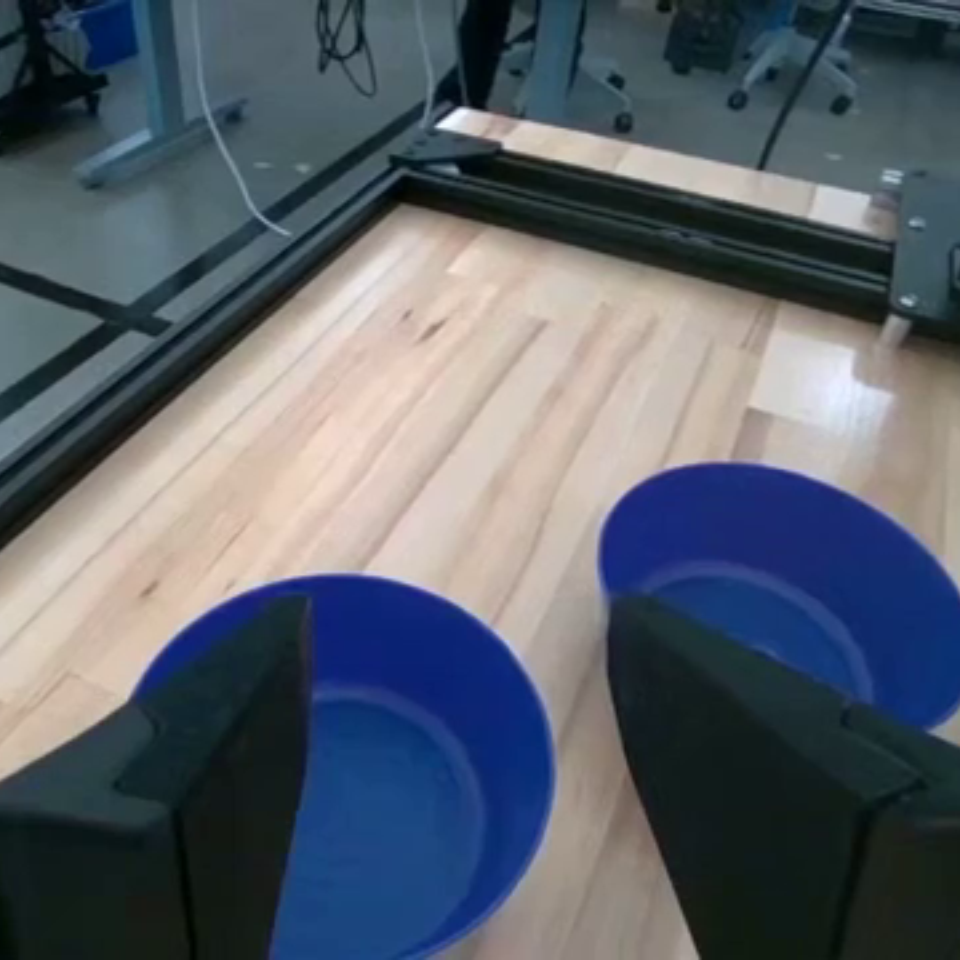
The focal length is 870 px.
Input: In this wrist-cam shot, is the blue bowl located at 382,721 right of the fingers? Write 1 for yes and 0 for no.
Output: 0
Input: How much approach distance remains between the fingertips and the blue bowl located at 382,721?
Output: 15.0 cm
